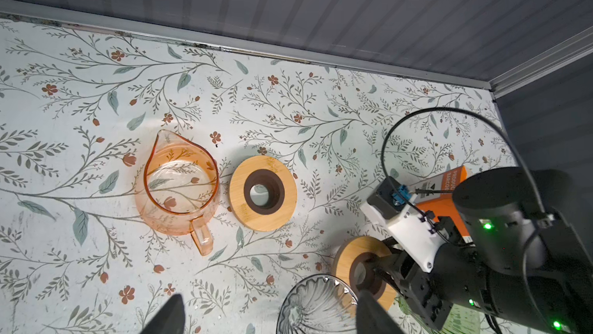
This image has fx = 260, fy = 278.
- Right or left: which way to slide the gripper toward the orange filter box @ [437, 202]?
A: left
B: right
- B
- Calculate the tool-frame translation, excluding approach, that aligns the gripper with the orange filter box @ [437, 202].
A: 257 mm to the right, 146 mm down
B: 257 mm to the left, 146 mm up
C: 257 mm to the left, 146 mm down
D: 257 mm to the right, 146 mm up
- A
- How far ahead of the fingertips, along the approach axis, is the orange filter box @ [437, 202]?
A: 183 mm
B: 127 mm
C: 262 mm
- C
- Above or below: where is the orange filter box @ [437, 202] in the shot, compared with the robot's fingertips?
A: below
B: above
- B
